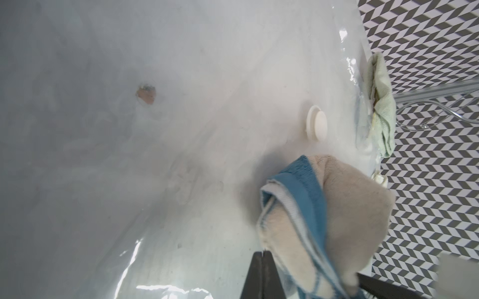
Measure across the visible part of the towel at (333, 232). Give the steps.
Real span ≈ 11.1 cm
Edges: (262, 207), (376, 248)
Apparent span = √((376 − 262)² + (248 − 207)²) = 121 px
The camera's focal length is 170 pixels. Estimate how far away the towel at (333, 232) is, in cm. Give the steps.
Depth = focal length × real span / apparent span = 170 × 11.1 / 121 = 15.6 cm
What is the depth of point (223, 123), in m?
0.151
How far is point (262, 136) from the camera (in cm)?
18.7
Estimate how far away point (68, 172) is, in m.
0.084
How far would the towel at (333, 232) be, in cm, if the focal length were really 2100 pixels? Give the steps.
Depth = focal length × real span / apparent span = 2100 × 11.1 / 121 = 192.6 cm
